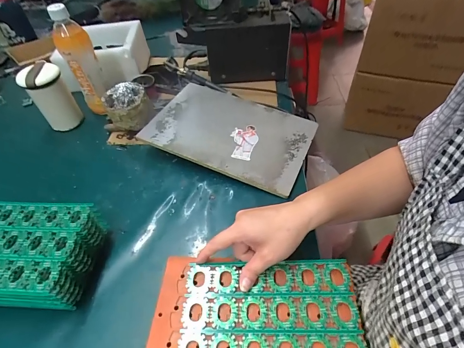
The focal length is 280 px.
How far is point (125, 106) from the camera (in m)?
0.532
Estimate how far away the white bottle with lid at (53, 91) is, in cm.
58.1
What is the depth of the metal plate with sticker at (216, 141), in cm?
54.2
